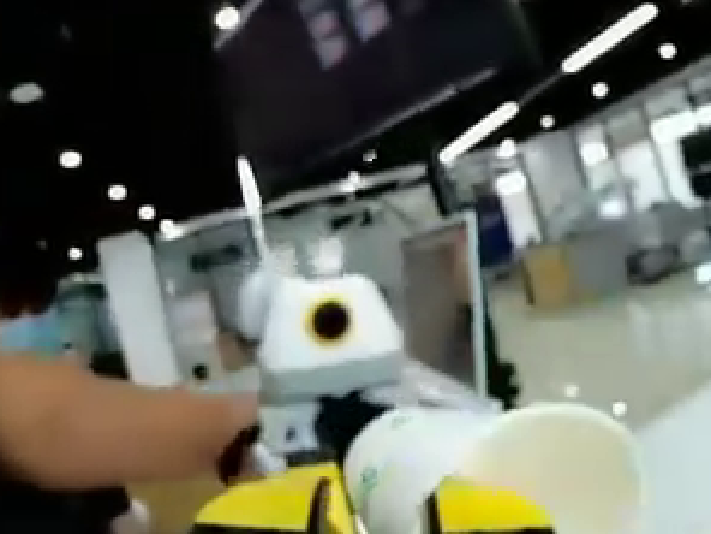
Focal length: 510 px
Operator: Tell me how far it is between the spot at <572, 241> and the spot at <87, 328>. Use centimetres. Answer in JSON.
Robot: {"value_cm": 540.6}
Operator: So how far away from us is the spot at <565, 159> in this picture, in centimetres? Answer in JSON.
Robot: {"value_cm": 509.0}
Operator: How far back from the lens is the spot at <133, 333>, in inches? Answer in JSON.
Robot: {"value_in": 203.2}
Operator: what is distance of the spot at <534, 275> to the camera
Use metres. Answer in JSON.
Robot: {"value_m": 5.105}
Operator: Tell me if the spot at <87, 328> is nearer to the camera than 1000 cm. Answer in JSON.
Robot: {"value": true}
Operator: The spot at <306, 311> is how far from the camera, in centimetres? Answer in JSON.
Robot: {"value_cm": 26.9}
